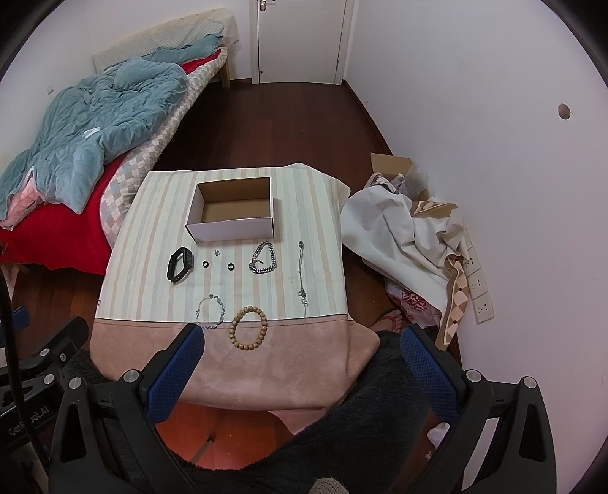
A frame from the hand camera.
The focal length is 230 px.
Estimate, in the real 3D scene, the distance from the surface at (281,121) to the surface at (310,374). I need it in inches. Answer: 66.0 in
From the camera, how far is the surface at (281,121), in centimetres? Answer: 151.7 cm
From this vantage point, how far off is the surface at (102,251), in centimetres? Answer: 55.9 cm
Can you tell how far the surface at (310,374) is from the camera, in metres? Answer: 0.379 m
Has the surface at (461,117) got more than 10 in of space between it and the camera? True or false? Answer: true
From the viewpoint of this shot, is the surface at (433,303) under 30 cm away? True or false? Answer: false
